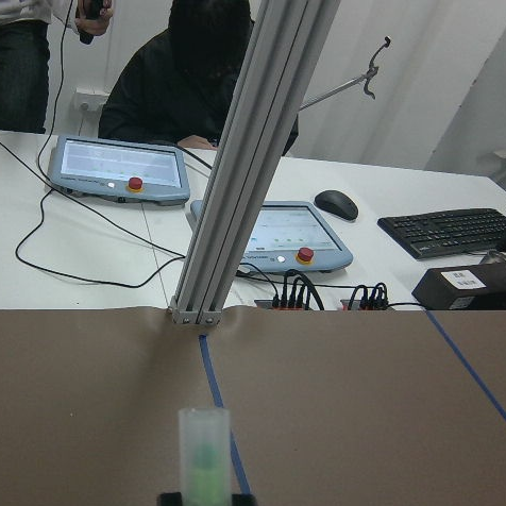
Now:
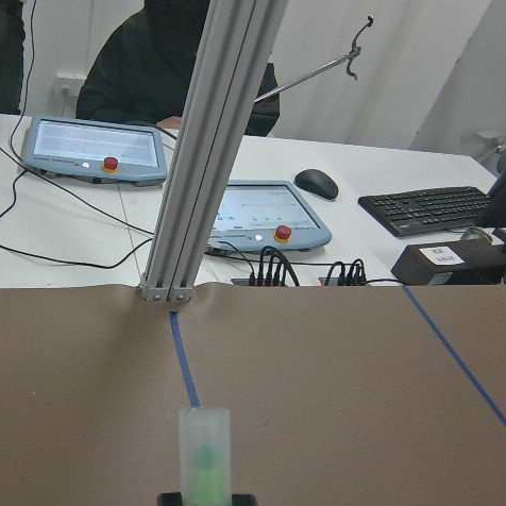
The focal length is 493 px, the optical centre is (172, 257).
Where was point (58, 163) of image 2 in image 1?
[84, 182]
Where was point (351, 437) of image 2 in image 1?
[379, 463]
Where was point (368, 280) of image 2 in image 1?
[390, 303]
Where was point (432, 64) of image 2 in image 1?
[448, 84]
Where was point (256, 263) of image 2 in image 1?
[280, 284]
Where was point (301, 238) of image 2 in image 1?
[323, 260]
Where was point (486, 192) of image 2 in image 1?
[505, 215]
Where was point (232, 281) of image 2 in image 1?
[255, 302]
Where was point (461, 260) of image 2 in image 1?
[483, 285]
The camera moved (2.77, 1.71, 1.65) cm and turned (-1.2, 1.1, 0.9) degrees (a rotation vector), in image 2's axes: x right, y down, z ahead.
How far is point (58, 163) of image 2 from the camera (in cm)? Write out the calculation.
Same point in image 1: (84, 182)
Lens distortion: small
Without the rotation = (84, 182) rotated by (1.2, -1.1, -0.9) degrees = (73, 173)
Parallax in x = 73 - 58 = 15 px
Pixels from centre = 73 - 172 = -99 px
Depth = (focal length * move right - pixels from centre * move ahead) / parallax = (493 * 2.77 - (-99) * 1.65) / 15 = (1365.61 - (-163.35)) / 15 = 1528.96 / 15 = 101.9 cm
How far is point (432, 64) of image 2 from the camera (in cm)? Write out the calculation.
Same point in image 1: (448, 84)
Lens distortion: small
Without the rotation = (448, 84) rotated by (1.2, -1.1, -0.9) degrees = (435, 70)
Parallax in y = 70 - 64 = 6 px, too small to triangulate
Depth by eye ≈ 211.0 cm
